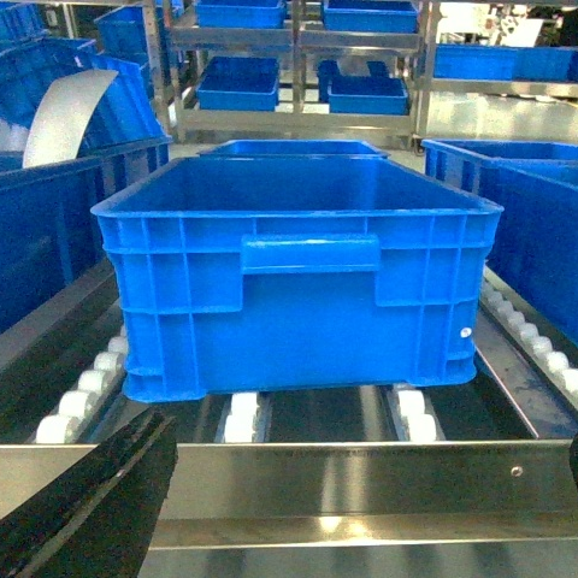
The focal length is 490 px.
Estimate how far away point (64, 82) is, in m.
0.699
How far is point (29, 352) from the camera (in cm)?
46.5
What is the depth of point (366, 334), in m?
0.410
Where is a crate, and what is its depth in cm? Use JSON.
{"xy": [301, 277], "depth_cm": 38.1}
